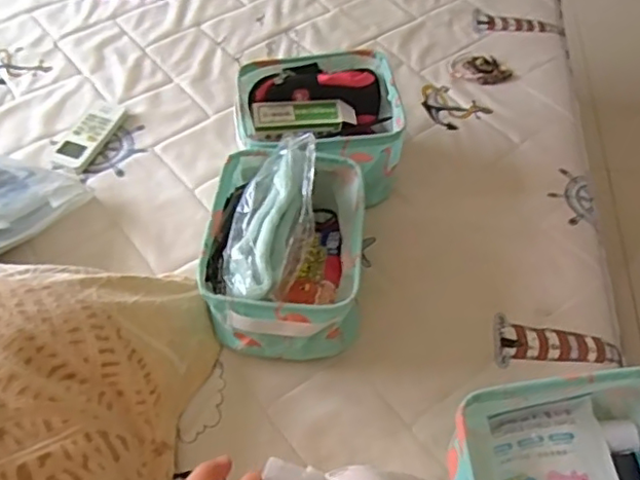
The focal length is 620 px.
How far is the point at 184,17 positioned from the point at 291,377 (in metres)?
0.692

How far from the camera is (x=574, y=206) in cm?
82.2

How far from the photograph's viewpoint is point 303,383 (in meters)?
0.681

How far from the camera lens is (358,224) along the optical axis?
26.03 inches

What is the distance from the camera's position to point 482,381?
68.2cm

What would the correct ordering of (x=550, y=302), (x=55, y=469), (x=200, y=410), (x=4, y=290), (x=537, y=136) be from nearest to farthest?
1. (x=55, y=469)
2. (x=4, y=290)
3. (x=200, y=410)
4. (x=550, y=302)
5. (x=537, y=136)

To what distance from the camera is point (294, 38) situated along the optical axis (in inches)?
40.66

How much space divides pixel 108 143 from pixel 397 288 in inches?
18.19

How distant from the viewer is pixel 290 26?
3.448ft

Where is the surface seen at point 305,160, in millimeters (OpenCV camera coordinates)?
(-15, -81, 636)

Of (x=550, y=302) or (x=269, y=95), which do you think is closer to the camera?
(x=550, y=302)

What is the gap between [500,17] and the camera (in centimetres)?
106.6

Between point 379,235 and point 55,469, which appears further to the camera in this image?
point 379,235

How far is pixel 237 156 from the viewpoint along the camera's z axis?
710mm

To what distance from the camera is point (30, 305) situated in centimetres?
58.2

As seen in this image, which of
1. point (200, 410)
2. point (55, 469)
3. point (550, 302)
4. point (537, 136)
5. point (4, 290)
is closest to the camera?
point (55, 469)

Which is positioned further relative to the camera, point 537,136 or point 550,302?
point 537,136

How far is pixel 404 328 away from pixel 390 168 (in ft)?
0.669

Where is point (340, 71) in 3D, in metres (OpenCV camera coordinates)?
(0.027, -0.220, 0.810)

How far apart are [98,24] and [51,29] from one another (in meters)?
0.076

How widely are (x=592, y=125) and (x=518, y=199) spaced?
31.91 inches

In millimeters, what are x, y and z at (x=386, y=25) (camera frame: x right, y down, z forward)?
(113, -364, 1050)

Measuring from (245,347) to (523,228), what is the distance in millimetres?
395
